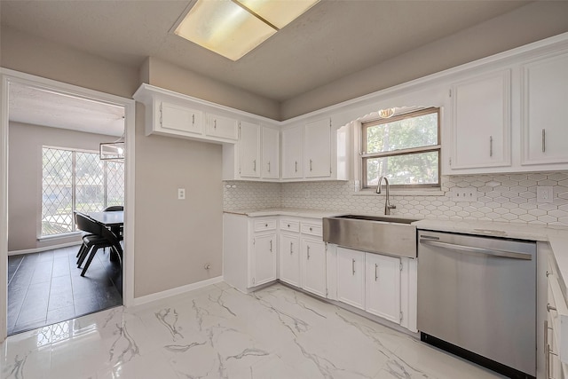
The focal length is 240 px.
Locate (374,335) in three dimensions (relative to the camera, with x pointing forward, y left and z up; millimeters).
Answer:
(2004, -750, -1212)

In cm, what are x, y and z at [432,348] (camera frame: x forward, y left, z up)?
(183, -113, -121)

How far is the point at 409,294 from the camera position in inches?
77.4

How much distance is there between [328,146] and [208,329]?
2.27 metres

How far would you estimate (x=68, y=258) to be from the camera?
4.24 m

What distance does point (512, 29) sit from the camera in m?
1.86

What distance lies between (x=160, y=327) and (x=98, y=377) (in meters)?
0.58

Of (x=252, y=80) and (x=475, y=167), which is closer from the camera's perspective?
(x=475, y=167)

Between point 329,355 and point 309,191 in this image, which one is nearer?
point 329,355

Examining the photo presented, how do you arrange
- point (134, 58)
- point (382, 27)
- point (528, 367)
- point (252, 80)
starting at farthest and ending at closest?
1. point (252, 80)
2. point (134, 58)
3. point (382, 27)
4. point (528, 367)

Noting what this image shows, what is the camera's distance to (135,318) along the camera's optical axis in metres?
2.29

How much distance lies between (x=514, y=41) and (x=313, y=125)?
1.88m

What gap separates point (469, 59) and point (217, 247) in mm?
3299

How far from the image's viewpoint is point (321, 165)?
299 centimetres

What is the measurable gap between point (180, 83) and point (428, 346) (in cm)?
334

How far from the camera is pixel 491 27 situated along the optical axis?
1949 mm

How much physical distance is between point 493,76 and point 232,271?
3.16 m

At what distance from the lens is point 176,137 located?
275cm

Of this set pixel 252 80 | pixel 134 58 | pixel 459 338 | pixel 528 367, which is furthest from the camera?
pixel 252 80

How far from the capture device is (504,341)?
1530mm

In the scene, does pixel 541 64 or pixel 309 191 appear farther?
pixel 309 191

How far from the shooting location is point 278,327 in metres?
2.11

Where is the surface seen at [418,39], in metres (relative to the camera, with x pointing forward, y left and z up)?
(2.19, -1.22, 1.37)
